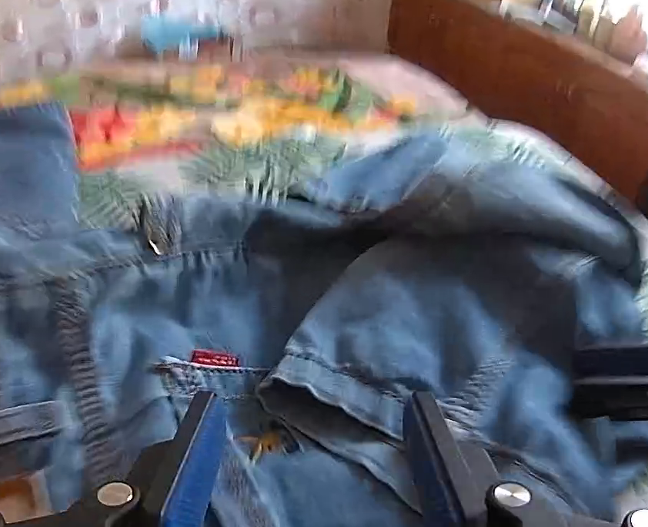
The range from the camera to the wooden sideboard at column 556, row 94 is 1.39 m.
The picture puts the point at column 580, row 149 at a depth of 1.36 m.
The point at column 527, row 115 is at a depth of 1.52 m.
